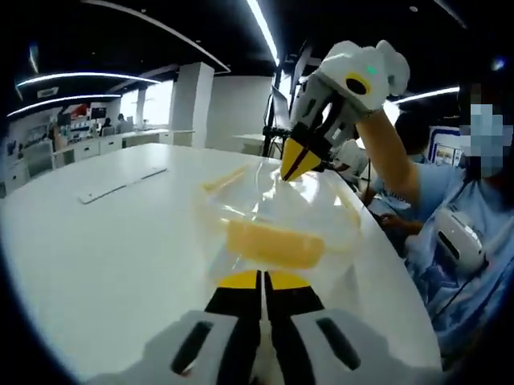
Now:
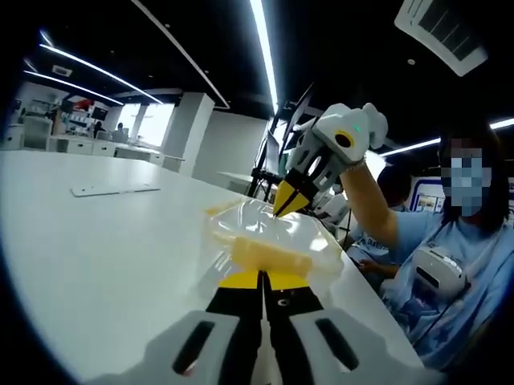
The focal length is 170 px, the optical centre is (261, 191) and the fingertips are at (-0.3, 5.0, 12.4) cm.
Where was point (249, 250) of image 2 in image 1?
[248, 236]
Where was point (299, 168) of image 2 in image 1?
[305, 121]
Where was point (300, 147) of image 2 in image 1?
[304, 96]
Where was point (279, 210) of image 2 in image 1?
[287, 173]
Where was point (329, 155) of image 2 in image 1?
[341, 103]
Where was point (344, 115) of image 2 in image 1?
[353, 54]
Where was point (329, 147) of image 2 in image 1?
[340, 93]
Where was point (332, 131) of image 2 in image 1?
[341, 75]
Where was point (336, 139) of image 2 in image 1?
[347, 85]
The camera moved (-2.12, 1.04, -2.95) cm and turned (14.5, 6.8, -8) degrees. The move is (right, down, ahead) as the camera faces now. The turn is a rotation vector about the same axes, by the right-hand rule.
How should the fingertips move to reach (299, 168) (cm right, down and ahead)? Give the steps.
Same point in image 1: (305, 121)
Lens distortion: too large to triangulate
Estimated depth ≈ 22.6 cm
Right of the camera = (x − centre x) × depth / focal length = (299 − 261) × 22.6 / 170 = 5.1 cm
Down from the camera = (y − centre y) × depth / focal length = (168 − 191) × 22.6 / 170 = -3.1 cm
From the fingertips = (right, down, depth) − fingertips = (5.1, -3.1, 22.6) − (-0.3, 5.0, 12.4) = (5.4, -8.1, 10.2) cm
Between the fingers? no
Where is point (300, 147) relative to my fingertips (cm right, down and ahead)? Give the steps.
Same point in image 1: (304, 96)
Lens distortion: too large to triangulate
Estimated depth ≈ 22.4 cm
Right of the camera ≈ 5.4 cm
Down from the camera ≈ -6.0 cm
From the fingertips = (right, down, depth) − fingertips = (5.4, -6.0, 22.4) − (-0.3, 5.0, 12.4) = (5.7, -11.0, 10.0) cm
Between the fingers? no
